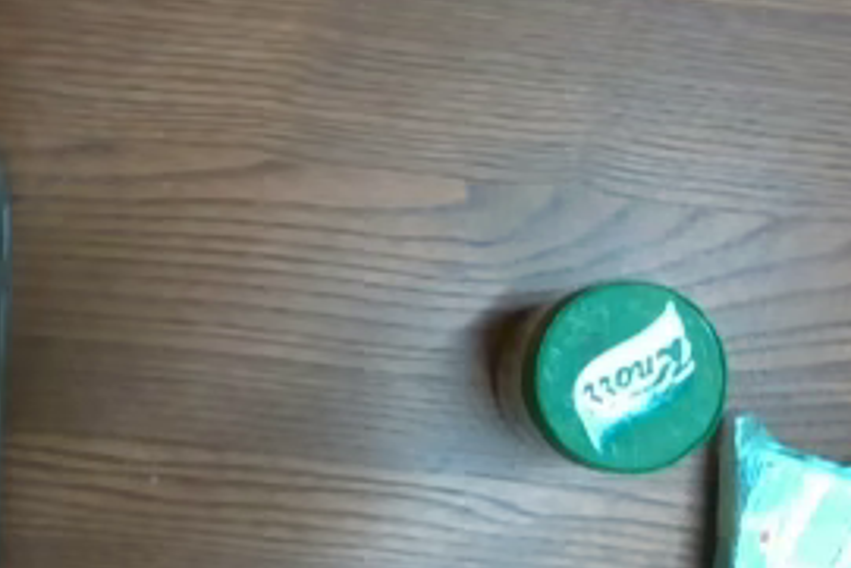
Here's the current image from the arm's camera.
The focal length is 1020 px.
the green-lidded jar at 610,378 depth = 335 mm
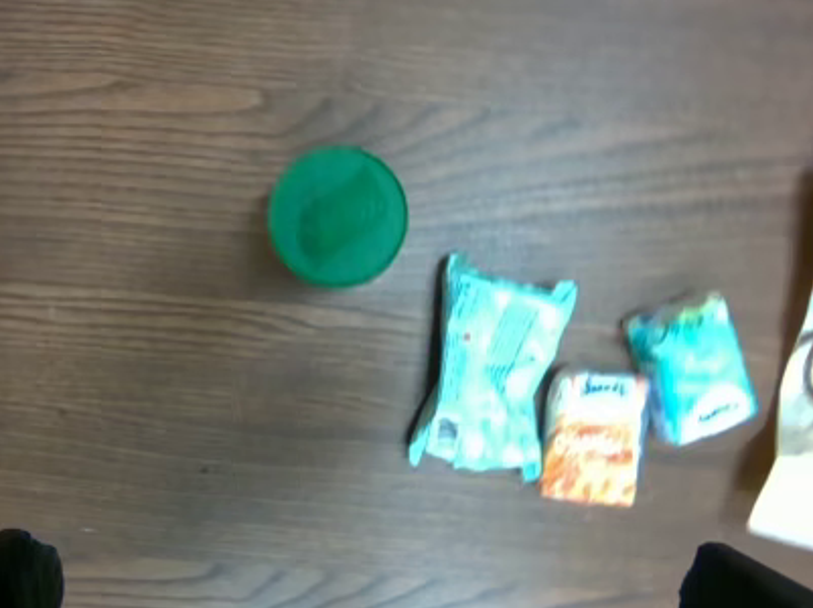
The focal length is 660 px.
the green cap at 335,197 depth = 300 mm
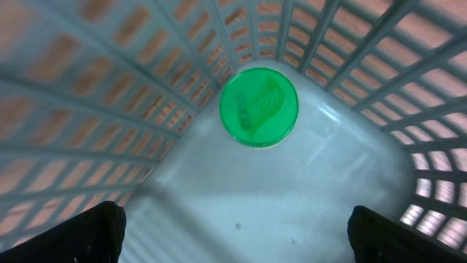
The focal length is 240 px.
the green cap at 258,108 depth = 196 mm
